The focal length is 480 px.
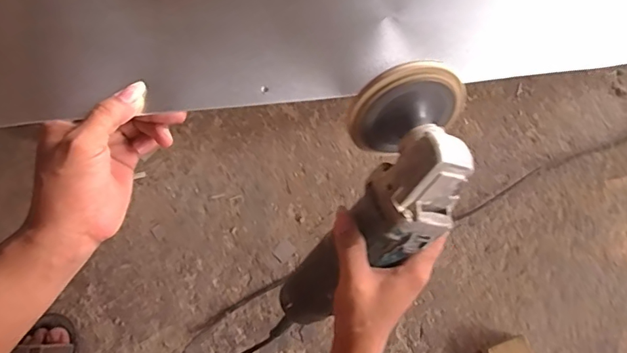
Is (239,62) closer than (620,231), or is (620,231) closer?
(239,62)

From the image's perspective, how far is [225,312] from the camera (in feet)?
2.349

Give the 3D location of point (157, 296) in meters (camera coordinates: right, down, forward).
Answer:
(-0.238, 0.183, 0.722)

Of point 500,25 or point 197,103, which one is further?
point 500,25

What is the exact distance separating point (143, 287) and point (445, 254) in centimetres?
47.0

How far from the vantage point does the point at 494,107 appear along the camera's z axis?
2.751 feet

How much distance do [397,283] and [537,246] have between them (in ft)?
1.496

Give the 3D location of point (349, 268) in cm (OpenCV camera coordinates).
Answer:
(3.0, 7.5, 39.0)

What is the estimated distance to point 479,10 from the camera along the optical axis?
1.388 feet

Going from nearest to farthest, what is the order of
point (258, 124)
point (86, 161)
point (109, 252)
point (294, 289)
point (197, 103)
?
point (86, 161)
point (197, 103)
point (294, 289)
point (109, 252)
point (258, 124)

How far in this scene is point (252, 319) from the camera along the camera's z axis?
71.3 cm

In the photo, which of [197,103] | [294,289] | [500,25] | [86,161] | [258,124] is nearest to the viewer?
[86,161]

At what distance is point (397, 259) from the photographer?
40.8 cm

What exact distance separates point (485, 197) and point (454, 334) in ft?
0.738

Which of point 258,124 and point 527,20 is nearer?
point 527,20

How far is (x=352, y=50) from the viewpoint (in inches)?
15.91

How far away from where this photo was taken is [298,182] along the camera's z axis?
0.781 meters

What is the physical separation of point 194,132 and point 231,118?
70 millimetres

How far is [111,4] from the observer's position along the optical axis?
1.275 feet

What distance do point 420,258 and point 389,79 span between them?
6.02 inches

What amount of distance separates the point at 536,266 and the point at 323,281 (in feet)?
1.459

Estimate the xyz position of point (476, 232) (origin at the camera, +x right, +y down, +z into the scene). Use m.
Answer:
(0.262, 0.090, 0.763)

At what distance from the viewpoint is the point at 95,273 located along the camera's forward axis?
2.411ft
